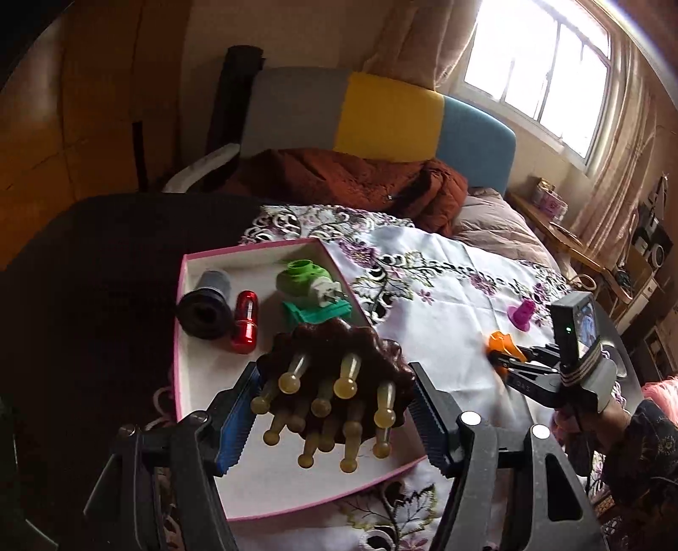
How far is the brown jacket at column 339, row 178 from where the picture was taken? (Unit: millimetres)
706
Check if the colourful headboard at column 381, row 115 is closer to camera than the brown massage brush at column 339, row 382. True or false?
false
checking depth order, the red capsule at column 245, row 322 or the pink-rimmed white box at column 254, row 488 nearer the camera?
pink-rimmed white box
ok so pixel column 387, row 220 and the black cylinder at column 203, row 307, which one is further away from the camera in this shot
pixel column 387, row 220
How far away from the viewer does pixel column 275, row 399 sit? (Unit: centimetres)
8.7
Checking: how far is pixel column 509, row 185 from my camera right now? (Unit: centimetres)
111.0
